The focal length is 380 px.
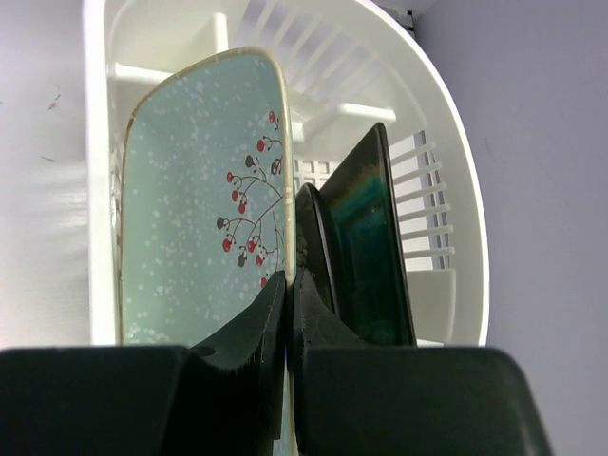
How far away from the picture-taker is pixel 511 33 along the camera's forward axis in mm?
474

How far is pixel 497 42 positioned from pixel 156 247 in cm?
51.0

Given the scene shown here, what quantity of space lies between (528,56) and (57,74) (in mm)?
521

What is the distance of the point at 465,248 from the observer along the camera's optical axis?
35.6cm

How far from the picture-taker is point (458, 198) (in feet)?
1.19

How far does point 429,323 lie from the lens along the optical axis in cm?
36.5

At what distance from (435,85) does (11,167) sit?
0.38 m

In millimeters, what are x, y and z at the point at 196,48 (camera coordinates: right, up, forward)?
(-95, 158, 323)

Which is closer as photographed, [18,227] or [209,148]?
[209,148]

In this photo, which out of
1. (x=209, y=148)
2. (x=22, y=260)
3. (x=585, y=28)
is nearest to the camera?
(x=209, y=148)

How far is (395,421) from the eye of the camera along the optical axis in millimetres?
30

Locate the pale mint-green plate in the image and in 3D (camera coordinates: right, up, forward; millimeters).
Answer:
[191,210], at (-61, 11, 200)

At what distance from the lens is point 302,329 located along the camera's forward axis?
8.7cm

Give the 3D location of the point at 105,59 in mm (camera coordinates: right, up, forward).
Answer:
(-114, 98, 212)

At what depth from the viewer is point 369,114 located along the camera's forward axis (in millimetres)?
384

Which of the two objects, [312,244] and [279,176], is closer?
[279,176]

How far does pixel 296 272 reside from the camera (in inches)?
5.47

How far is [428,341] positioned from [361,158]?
19.3 centimetres
